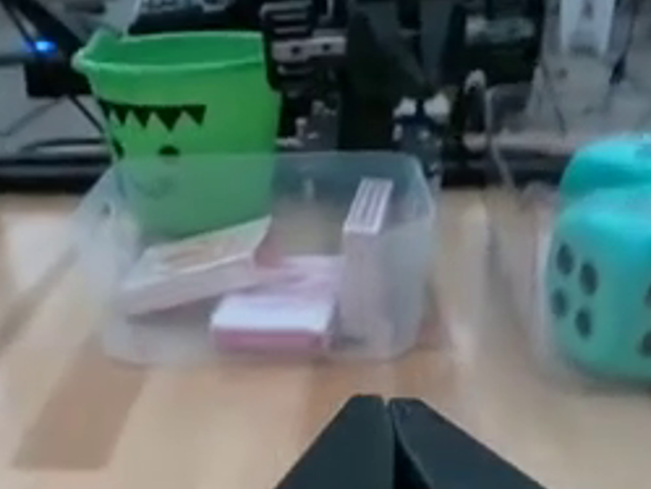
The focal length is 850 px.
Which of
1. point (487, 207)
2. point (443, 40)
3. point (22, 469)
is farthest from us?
point (487, 207)

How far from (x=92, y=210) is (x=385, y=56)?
19.9cm

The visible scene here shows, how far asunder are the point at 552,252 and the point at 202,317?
0.649 ft

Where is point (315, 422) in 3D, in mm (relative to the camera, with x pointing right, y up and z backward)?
(-5, -89, -420)

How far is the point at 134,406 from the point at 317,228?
0.653 ft

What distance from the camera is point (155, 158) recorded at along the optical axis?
57.5cm

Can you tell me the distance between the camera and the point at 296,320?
1.551 feet

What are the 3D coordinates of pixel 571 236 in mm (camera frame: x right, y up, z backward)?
(128, 4, -448)

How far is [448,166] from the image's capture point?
754 millimetres

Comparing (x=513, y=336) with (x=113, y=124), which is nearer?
(x=513, y=336)

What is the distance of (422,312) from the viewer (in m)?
0.53

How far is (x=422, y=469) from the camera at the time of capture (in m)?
0.08

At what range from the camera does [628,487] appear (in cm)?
37.0

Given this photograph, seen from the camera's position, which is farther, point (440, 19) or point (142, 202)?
point (142, 202)

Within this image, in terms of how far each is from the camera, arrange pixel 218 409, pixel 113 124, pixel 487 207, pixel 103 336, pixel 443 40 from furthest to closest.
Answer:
1. pixel 487 207
2. pixel 113 124
3. pixel 443 40
4. pixel 103 336
5. pixel 218 409

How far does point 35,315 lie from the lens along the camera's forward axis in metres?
0.54

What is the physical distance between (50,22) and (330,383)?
470 mm

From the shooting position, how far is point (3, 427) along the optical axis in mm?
418

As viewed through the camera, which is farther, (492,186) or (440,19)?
(492,186)

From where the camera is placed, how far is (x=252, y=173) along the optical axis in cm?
58.0

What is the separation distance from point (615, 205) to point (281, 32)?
24.4 centimetres

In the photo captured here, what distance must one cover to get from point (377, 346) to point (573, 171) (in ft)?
0.60

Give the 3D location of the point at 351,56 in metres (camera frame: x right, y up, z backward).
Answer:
(0.017, 0.121, -0.557)
